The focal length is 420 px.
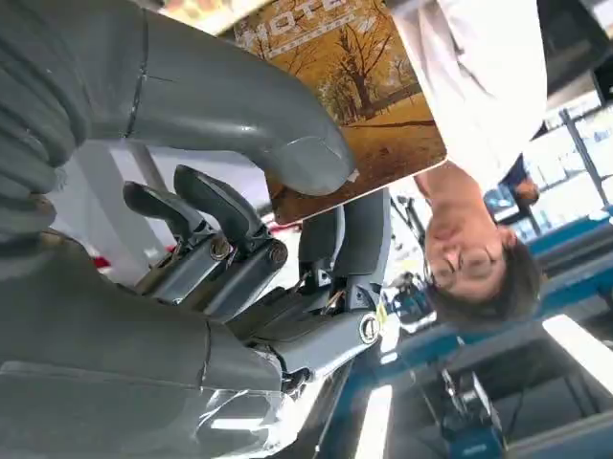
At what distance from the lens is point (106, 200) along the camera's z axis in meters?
1.439

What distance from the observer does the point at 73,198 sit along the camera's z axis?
138.1 cm

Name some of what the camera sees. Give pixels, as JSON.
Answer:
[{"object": "card", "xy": [356, 86]}]

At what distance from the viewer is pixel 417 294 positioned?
2201 mm

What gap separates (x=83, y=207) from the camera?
54.38 inches

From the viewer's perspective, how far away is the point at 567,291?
3.762 m

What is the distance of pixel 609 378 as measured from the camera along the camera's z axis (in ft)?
7.649
